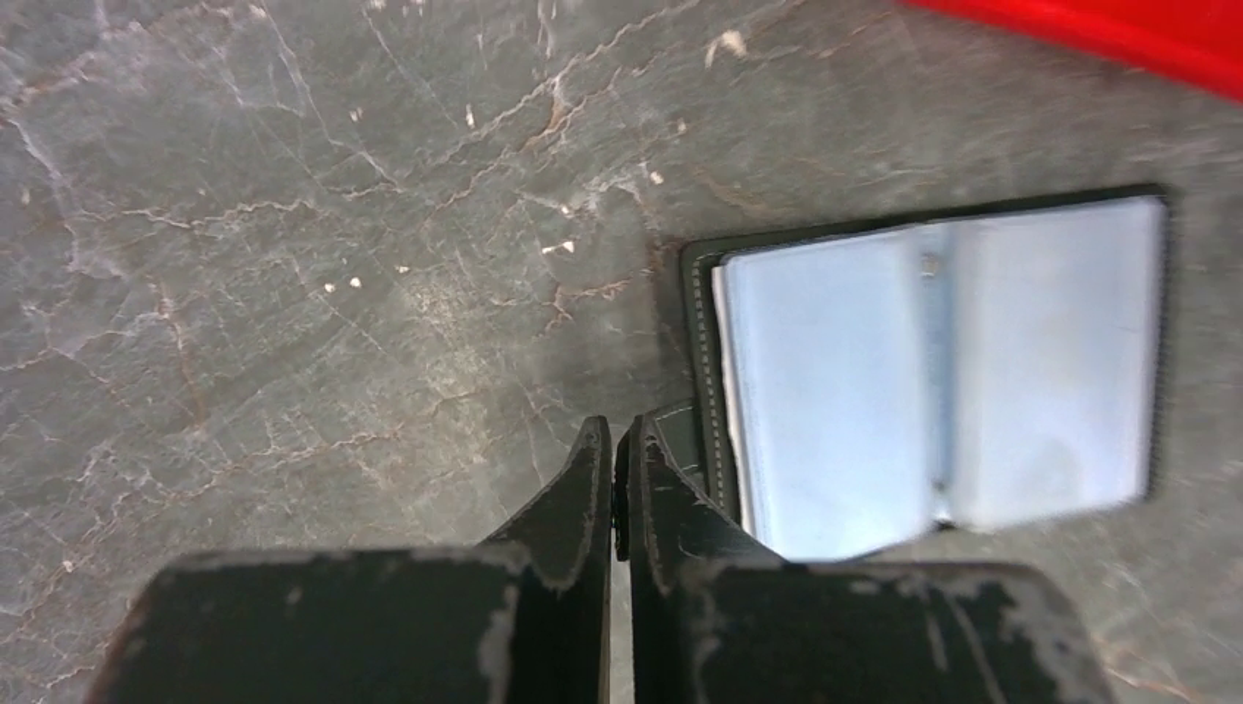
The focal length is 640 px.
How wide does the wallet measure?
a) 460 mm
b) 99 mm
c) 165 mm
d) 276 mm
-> b
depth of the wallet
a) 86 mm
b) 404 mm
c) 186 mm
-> c
